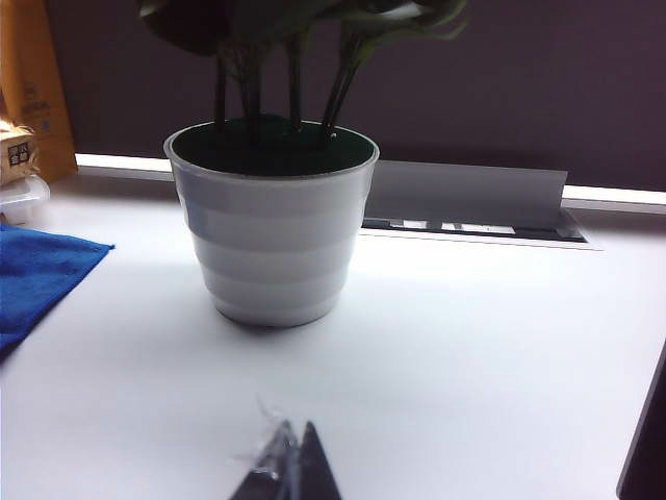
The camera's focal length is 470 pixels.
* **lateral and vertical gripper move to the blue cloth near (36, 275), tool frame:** 266 mm left, 145 mm down
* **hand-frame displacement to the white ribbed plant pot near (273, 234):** 40 mm left, 67 mm down, 221 mm forward
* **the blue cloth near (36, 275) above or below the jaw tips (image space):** above
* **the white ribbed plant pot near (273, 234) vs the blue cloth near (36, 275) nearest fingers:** the white ribbed plant pot
